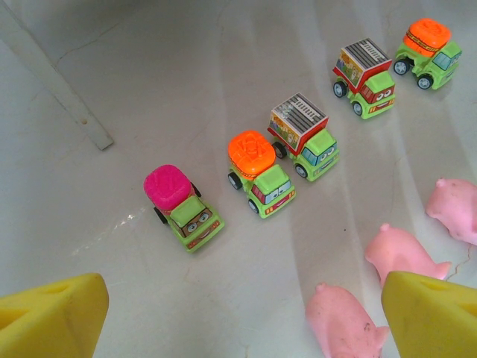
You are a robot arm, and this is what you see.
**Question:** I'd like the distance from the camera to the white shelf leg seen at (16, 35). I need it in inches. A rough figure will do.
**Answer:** 6 inches

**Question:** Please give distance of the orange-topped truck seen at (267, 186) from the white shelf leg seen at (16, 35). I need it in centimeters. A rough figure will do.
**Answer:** 15 centimeters

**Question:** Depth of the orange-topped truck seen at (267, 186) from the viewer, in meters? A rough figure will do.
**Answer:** 0.18 meters

